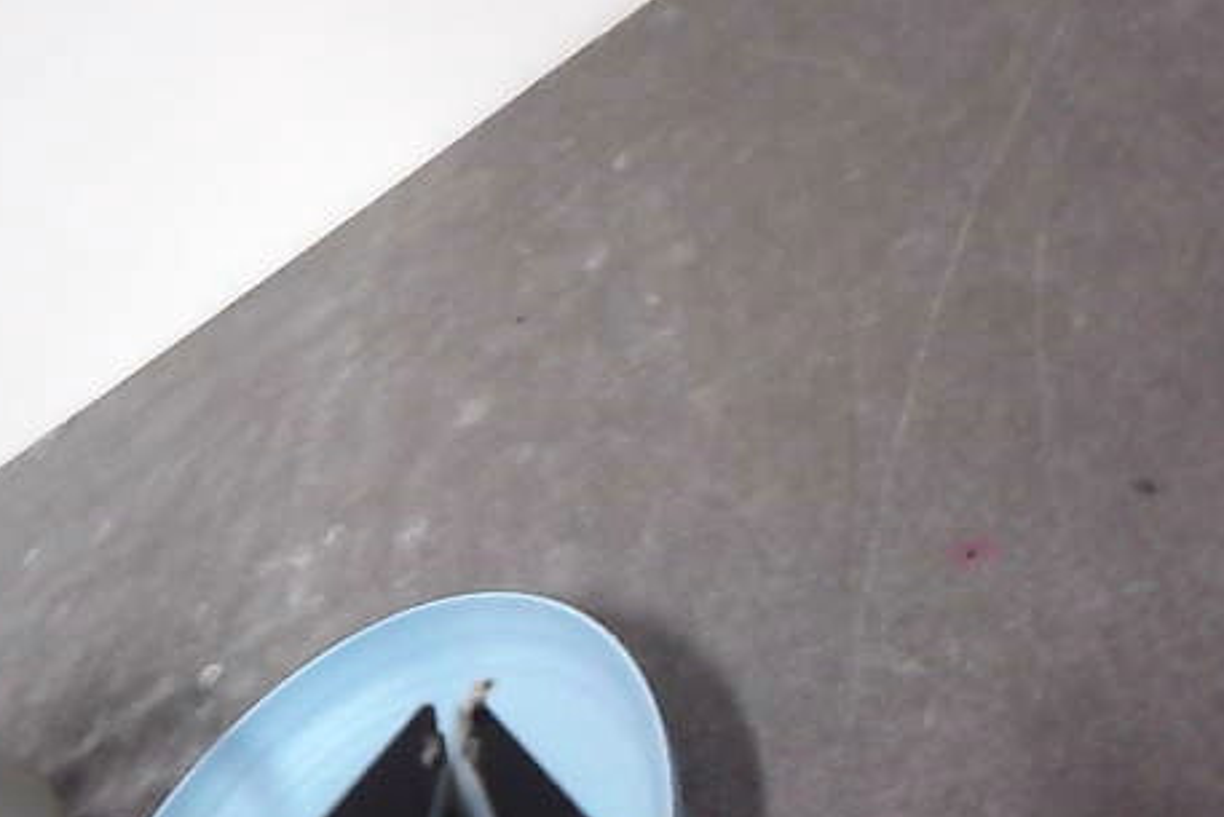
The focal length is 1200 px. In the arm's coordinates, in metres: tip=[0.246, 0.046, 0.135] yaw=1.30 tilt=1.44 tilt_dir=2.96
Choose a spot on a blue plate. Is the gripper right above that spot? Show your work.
Blue plate: at (577, 708)
Going straight down, the gripper lands: below the picture
Error right in the picture ≈ -0.039 m
Error up in the picture ≈ 0.139 m
Picture right, in the arm's axes = (cos(yaw), sin(yaw)) = (cos(1.30), sin(1.30)) = (0.267, 0.964)
Picture up, in the arm's axes = (-sin(yaw), cos(yaw)) = (-0.964, 0.267)
Move = error right × picture right + error up × picture up = -0.039 × (0.267, 0.964) + 0.139 × (-0.964, 0.267) = (-0.144, 0.000) m
Goal = tip + move = (0.246, 0.046) + (-0.144, 0.000) = (0.102, 0.046) m
Length of the move = √((-0.144)² + 0.000²) = 0.144 m
Lined up (within 0.02 m)? 0.144 ≥ 0.02, so no
